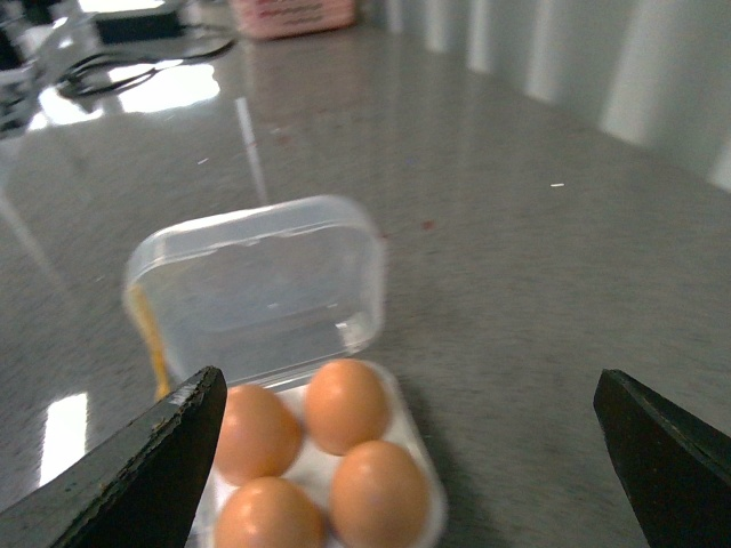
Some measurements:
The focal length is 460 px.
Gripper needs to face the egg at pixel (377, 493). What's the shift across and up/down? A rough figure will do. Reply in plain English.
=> Slide 0 centimeters left and 8 centimeters down.
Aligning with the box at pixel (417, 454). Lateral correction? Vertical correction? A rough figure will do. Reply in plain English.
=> 1 centimeter right and 9 centimeters down.
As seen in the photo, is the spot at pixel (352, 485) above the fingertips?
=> No.
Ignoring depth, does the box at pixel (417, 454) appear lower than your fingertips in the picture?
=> Yes.
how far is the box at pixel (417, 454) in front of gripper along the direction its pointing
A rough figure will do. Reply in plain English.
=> Looks like 6 centimeters.
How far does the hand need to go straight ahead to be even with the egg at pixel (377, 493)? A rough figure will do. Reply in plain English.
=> 3 centimeters or so.
